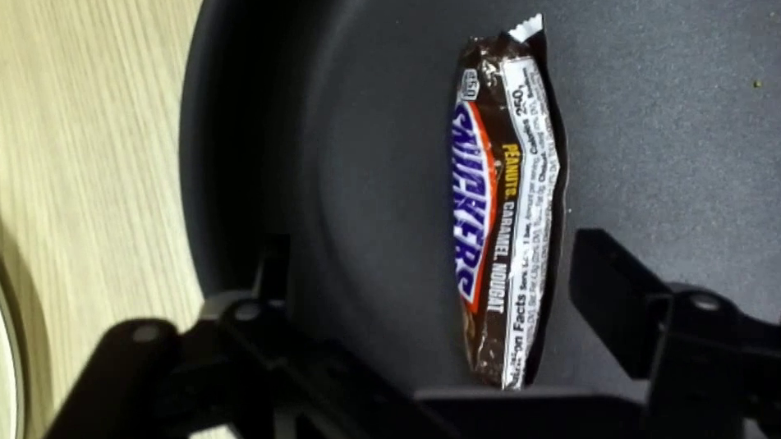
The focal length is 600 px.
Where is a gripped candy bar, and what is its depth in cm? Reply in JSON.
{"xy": [508, 137], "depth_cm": 20.0}
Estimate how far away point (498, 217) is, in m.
0.202
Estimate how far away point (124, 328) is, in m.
0.112
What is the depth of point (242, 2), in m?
0.207
